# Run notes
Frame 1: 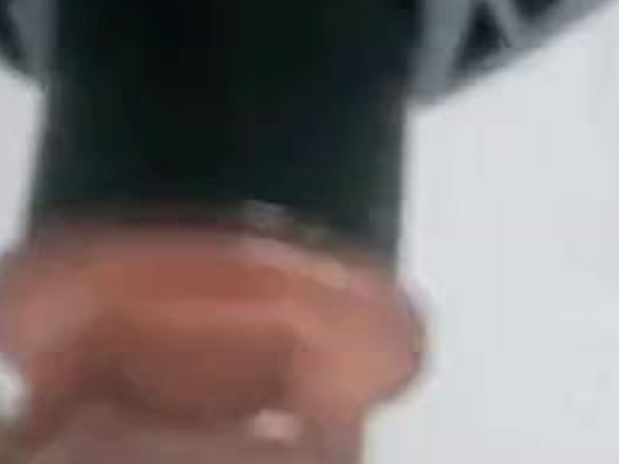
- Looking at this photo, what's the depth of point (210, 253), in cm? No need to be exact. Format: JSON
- {"result_cm": 9}
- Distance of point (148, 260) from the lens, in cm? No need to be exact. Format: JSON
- {"result_cm": 10}
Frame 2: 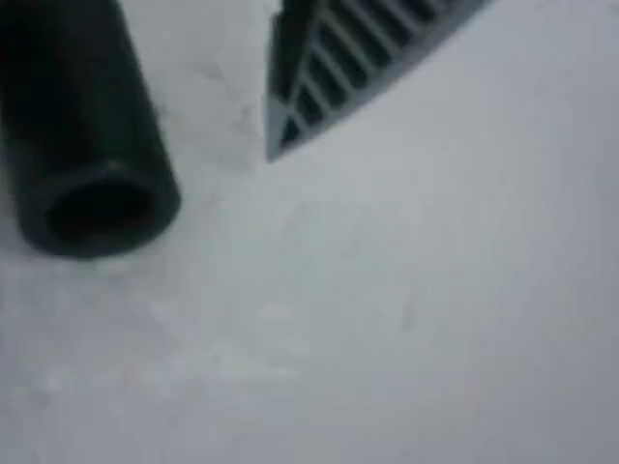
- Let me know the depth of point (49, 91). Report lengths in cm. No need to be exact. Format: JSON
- {"result_cm": 10}
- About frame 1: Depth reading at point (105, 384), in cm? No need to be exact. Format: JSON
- {"result_cm": 10}
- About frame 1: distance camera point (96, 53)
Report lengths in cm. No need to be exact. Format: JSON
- {"result_cm": 11}
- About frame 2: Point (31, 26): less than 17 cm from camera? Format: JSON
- {"result": true}
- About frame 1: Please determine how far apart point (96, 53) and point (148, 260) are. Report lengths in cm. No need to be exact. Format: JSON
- {"result_cm": 2}
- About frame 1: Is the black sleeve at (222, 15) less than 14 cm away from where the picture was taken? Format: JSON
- {"result": true}
